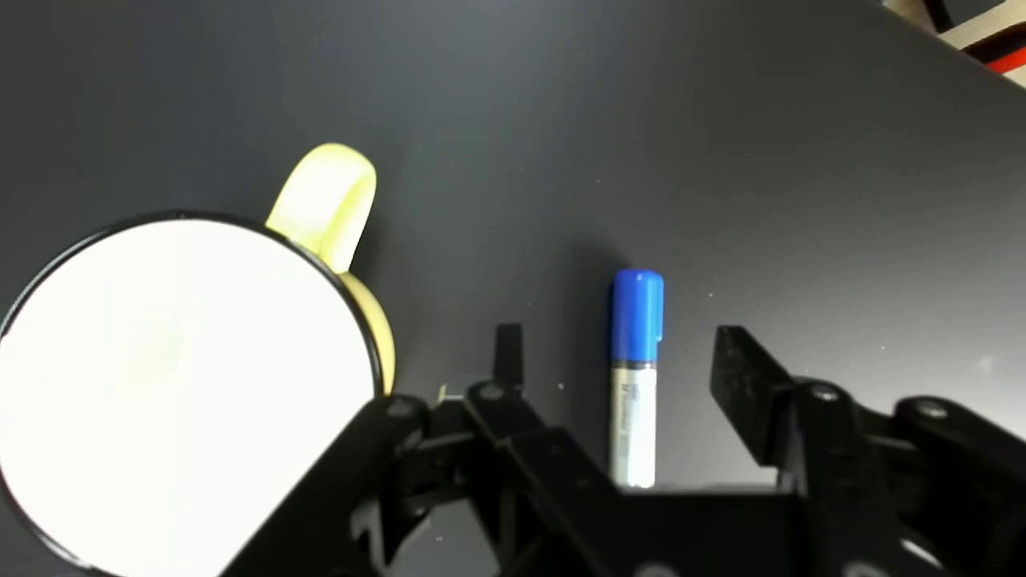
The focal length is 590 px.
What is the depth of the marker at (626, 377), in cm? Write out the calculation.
Real size ≈ 1.8 cm
Edges: (611, 377), (656, 379)
Size in the image = √((656 - 611)² + (379 - 377)²) = 45 px
Distance = focal length · real size / size in the image = 590 · 1.8 / 45 = 23.6 cm
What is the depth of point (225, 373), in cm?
15.1
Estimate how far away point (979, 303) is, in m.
0.264
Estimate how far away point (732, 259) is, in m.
0.252
